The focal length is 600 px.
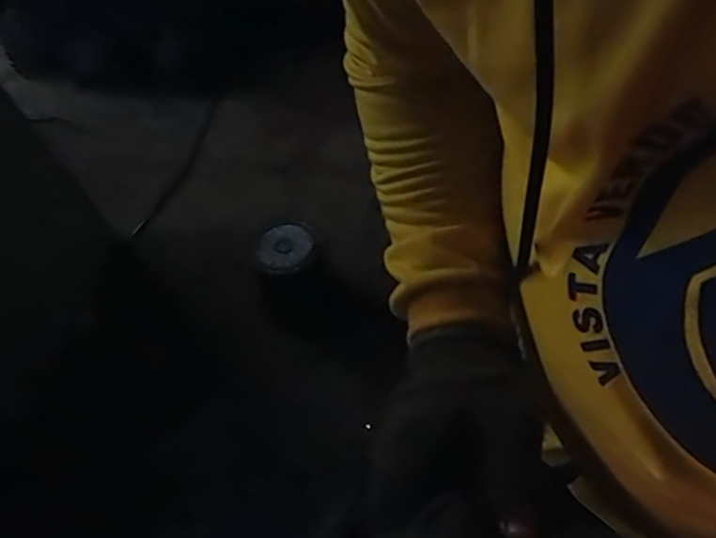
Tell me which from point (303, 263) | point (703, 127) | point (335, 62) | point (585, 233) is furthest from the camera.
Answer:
point (335, 62)

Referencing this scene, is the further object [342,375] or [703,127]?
[342,375]

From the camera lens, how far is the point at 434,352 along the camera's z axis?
337mm

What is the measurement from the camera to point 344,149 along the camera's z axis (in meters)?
1.59

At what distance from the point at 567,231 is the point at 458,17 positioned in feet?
0.31

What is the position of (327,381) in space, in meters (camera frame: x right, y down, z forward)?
(-0.066, 0.241, 1.294)

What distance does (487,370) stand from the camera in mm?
306

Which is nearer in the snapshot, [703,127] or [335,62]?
[703,127]

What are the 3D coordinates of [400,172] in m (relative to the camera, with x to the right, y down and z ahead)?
(0.026, -0.058, 0.361)

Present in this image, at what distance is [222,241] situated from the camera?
69.51 inches

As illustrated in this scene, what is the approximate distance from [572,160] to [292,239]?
1112mm

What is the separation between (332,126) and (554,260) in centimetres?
141.0

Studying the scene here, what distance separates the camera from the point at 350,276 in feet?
4.38

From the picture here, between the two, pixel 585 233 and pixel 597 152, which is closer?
pixel 597 152

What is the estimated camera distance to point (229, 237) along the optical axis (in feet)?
5.83

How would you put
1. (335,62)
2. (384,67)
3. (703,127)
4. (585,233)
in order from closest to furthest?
(703,127)
(585,233)
(384,67)
(335,62)

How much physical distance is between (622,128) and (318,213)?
1353 mm

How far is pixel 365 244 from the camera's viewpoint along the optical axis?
1365mm

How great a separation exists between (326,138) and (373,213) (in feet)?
1.03

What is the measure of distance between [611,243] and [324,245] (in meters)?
1.10

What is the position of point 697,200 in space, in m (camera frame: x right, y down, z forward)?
(0.118, -0.024, 0.209)

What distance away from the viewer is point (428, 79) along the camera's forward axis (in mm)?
346

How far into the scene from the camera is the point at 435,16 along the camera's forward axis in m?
0.23
